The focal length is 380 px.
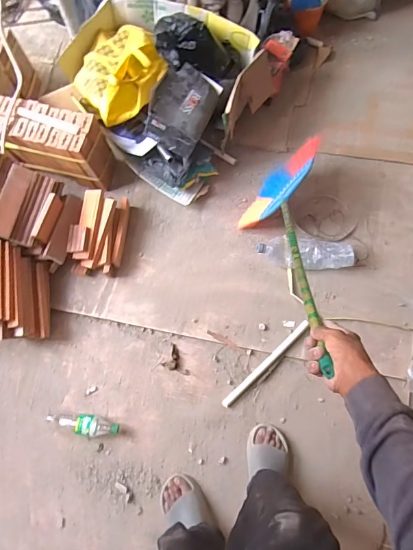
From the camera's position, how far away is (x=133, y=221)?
4.303ft

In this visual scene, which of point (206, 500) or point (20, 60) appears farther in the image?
point (20, 60)

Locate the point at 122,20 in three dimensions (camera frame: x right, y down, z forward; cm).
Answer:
(-27.3, -82.7, 125.1)

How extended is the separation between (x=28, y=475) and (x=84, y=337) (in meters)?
0.418

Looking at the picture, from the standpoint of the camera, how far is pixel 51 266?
119.8cm

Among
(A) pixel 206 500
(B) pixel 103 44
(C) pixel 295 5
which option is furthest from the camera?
(C) pixel 295 5

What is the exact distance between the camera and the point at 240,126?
134.4 cm

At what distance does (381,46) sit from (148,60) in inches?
34.97

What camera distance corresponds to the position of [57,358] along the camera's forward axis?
1198 millimetres

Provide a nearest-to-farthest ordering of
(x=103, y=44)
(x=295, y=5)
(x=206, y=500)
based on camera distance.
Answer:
(x=206, y=500)
(x=103, y=44)
(x=295, y=5)

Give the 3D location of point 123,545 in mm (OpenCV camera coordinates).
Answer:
(-229, 749, 1055)

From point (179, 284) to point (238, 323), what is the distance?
225 mm

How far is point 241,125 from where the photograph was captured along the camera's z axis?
1.346m

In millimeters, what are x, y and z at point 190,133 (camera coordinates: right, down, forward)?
(-47, -425, 1151)

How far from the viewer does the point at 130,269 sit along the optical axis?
1265 millimetres

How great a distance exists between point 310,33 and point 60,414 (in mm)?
1551

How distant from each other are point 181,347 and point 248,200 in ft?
1.799

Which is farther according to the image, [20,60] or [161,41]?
[20,60]

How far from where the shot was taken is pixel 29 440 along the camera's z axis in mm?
1134

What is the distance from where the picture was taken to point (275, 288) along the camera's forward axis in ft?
3.991

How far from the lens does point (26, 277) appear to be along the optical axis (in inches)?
45.21

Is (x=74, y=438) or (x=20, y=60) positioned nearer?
(x=74, y=438)

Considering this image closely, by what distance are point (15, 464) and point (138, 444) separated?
1.189 ft
